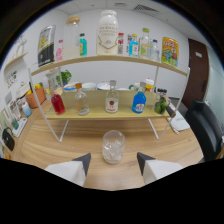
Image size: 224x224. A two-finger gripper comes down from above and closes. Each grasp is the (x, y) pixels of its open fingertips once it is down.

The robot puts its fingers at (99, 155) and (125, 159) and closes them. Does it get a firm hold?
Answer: No

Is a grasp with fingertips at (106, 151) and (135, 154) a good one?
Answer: No

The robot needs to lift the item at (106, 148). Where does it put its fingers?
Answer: [[99, 143], [127, 145]]

